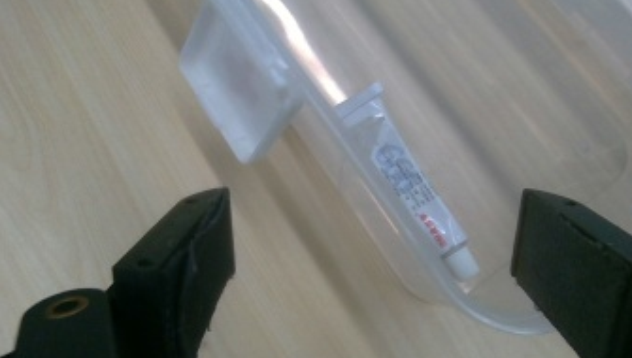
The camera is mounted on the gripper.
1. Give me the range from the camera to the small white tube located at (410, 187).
23.7 cm
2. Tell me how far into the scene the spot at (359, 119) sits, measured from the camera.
25.5 cm
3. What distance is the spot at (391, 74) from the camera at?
27.0 cm
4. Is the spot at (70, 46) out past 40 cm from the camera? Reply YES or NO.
NO
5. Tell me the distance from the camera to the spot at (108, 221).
24.6 cm
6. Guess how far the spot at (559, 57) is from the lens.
27.4 cm
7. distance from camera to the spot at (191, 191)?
25.0 cm
